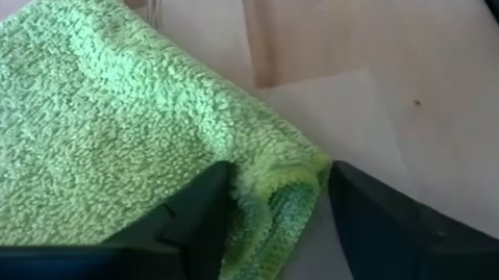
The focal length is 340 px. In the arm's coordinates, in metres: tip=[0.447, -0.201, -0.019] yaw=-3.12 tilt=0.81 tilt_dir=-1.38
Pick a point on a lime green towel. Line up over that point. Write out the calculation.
Lime green towel: pixel (76, 117)
Where the gripper would land: (284, 178)
Gap right in the picture ~ -0.077 m
Gap up in the picture ~ 0.026 m
Picture right, in the arm's axes = (cos(yaw), sin(yaw)) = (cos(-3.12), sin(-3.12)) = (-1.000, -0.022)
Picture up, in the arm's axes = (-sin(yaw), cos(yaw)) = (0.022, -1.000)
Move = gap right * picture right + gap up * picture up = -0.077 * (-1.000, -0.022) + 0.026 * (0.022, -1.000) = (0.078, -0.024) m
New position = tip + move = (0.447, -0.201) + (0.078, -0.024) = (0.525, -0.225) m
Length of the move = sqrt(0.078**2 + (-0.024)**2) = 0.082 m
Already lined up (within 0.02 m)? 0.082 >= 0.02, so no
